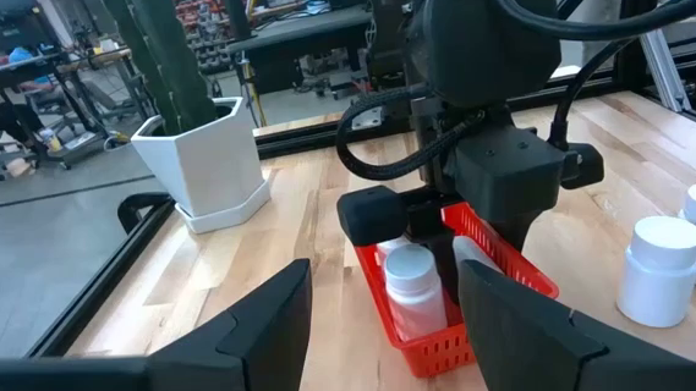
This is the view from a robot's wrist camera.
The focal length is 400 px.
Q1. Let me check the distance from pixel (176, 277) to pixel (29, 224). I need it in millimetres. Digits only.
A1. 3084

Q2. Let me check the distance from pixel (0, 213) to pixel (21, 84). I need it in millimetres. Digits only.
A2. 1157

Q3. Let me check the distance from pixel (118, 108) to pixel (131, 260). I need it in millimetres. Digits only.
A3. 3799

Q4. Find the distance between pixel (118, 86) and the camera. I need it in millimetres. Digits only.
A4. 3647

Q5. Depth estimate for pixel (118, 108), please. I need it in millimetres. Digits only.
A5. 3683

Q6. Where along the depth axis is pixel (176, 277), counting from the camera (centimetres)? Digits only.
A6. 44.6

